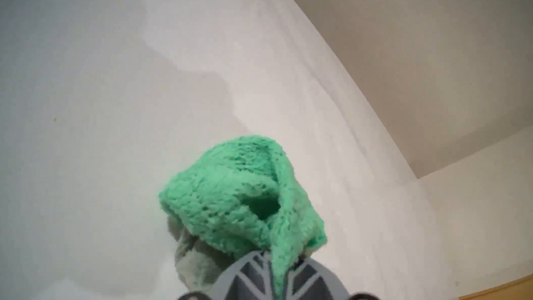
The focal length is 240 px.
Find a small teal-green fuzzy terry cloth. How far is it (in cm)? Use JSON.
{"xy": [240, 195], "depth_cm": 10.2}
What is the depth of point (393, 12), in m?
0.706
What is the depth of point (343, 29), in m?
0.770
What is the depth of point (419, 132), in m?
0.968
